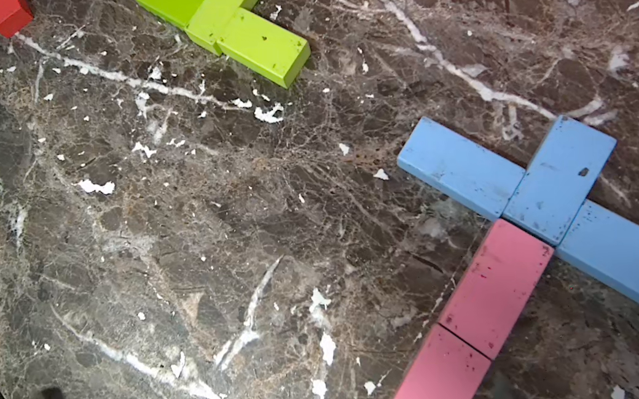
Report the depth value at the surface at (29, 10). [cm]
33.7 cm or so.
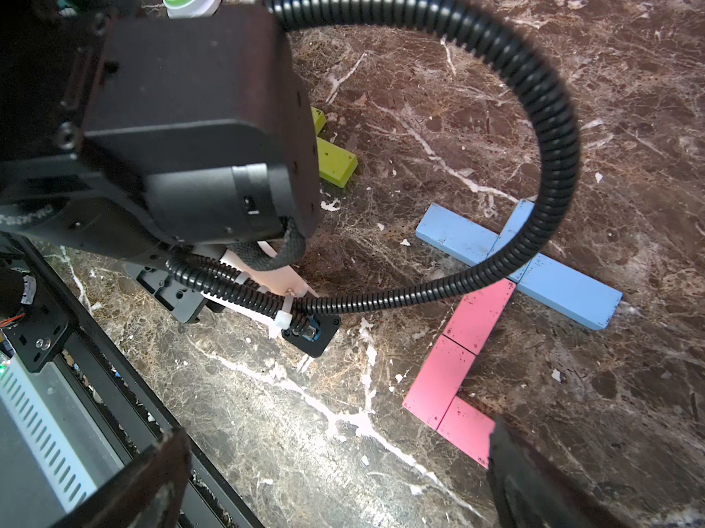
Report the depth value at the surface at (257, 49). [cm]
8.1 cm or so.
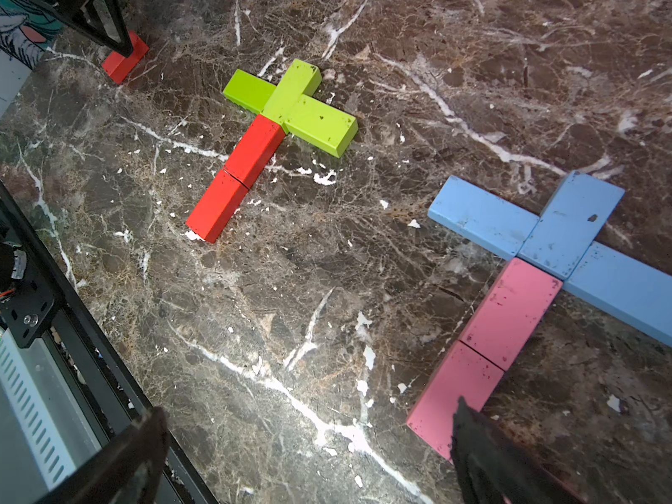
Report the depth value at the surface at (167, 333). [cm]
25.3 cm or so.
